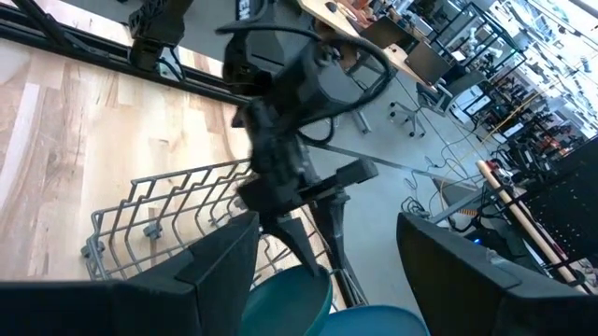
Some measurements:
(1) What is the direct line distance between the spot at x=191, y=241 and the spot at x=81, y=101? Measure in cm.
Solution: 32.1 cm
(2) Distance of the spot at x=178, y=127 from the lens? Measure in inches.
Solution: 24.9 in
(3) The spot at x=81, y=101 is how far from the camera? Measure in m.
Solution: 0.532 m
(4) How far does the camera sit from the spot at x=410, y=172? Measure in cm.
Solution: 331.7 cm
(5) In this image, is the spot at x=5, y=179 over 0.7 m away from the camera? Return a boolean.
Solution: False
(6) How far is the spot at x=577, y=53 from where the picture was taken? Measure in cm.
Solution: 406.1 cm
